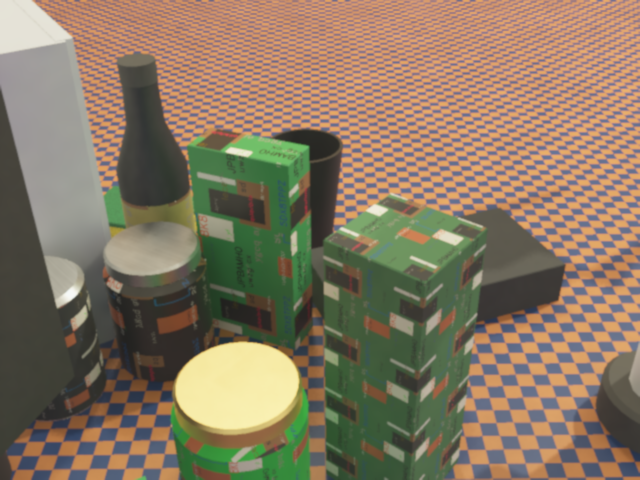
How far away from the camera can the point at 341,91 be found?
1.138 meters

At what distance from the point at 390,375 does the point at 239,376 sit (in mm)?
89

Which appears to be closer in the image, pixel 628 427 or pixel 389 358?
pixel 389 358

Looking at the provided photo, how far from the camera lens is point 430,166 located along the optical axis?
3.066 feet

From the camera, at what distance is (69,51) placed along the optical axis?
1.763ft

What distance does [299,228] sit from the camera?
0.602 metres

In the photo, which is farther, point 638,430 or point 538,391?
point 538,391

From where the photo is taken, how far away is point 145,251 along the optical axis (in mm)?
585

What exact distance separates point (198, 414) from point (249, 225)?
0.217 metres

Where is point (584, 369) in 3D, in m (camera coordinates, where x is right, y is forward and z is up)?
(0.219, 0.631, -0.107)

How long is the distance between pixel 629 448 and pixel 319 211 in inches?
13.55

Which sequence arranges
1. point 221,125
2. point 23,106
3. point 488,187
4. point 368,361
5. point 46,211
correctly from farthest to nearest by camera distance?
point 221,125, point 488,187, point 46,211, point 23,106, point 368,361

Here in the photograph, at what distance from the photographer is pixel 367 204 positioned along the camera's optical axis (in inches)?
33.85

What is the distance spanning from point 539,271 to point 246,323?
26.3 cm

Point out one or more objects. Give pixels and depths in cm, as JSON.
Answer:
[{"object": "jar", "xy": [241, 416], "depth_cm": 41.2}]

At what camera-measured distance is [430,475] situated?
51.2 cm

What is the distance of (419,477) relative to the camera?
49.6cm

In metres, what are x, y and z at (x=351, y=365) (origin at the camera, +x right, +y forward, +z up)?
(0.019, 0.469, -0.077)
